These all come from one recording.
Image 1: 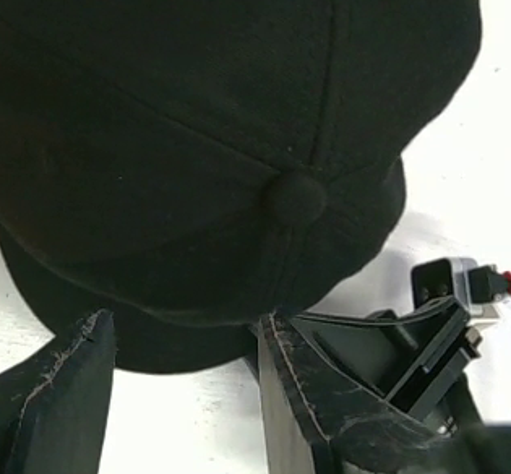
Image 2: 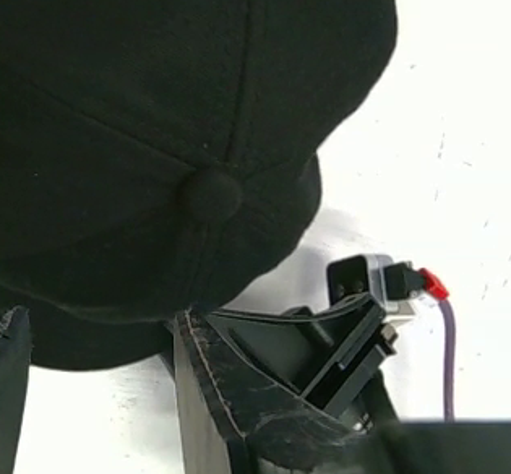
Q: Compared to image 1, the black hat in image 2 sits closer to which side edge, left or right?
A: Left
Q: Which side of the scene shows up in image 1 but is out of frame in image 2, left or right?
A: Left
